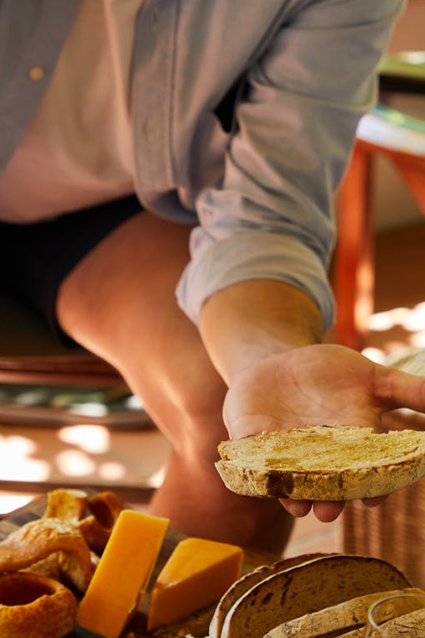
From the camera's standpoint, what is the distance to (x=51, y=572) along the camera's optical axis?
120cm

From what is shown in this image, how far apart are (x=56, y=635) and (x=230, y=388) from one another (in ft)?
1.04

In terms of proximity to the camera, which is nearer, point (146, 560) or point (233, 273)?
point (146, 560)

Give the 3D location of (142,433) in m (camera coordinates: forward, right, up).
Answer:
(2.81, -0.16, -0.27)

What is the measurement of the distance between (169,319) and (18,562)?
0.55 m

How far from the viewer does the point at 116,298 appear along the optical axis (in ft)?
5.61

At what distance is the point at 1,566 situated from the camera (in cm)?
117

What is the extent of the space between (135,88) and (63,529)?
70 centimetres

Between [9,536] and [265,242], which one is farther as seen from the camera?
[265,242]

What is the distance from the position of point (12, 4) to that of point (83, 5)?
10cm

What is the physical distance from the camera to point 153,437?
9.15ft

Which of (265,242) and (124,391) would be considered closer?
(265,242)

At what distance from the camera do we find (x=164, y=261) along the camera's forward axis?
67.9 inches

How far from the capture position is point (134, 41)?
166cm

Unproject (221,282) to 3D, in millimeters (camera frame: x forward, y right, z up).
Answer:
(1527, 12, 45)

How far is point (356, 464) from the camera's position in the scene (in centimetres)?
104

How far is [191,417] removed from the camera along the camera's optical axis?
5.17 ft

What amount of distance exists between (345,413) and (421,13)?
3.00 metres

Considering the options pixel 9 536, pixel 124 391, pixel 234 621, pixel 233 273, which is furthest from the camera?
pixel 124 391

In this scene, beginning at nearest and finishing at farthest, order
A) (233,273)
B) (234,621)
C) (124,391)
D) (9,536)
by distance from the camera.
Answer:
(234,621)
(9,536)
(233,273)
(124,391)

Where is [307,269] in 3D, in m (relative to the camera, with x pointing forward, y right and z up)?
(1.56, 0.12, 0.06)

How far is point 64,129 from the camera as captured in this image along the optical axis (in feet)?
5.62

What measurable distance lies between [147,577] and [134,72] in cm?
78
